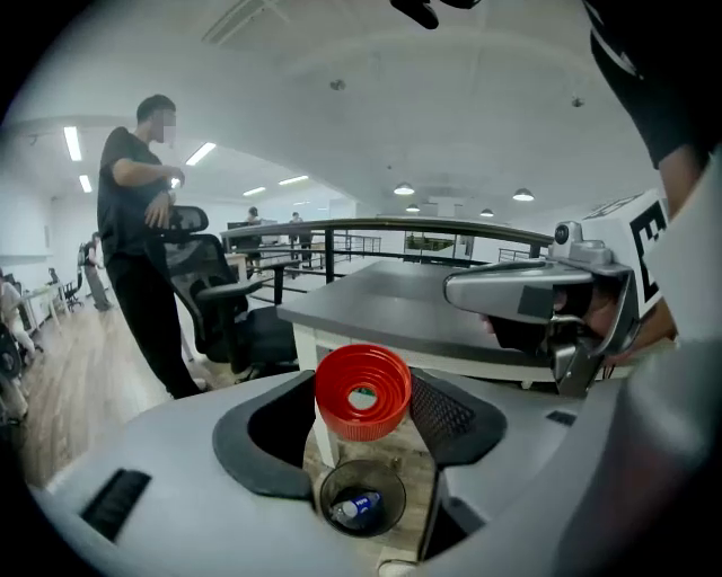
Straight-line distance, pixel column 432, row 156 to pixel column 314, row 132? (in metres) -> 3.140
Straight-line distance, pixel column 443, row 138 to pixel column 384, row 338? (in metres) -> 4.827
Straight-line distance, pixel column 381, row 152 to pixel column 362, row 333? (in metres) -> 5.066
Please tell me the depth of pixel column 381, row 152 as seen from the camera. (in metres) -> 3.800
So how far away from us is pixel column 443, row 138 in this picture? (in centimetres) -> 299.9
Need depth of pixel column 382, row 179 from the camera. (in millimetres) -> 5287
